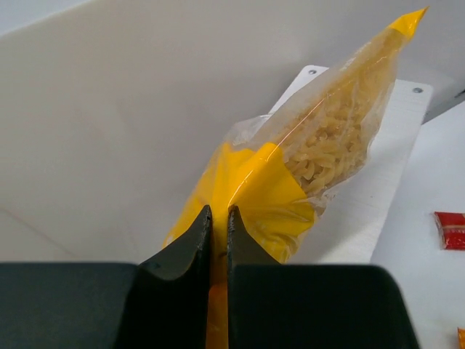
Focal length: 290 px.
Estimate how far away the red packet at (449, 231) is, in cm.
65.1
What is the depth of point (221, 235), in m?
0.12
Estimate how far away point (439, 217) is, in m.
0.64
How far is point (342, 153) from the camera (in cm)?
17.7
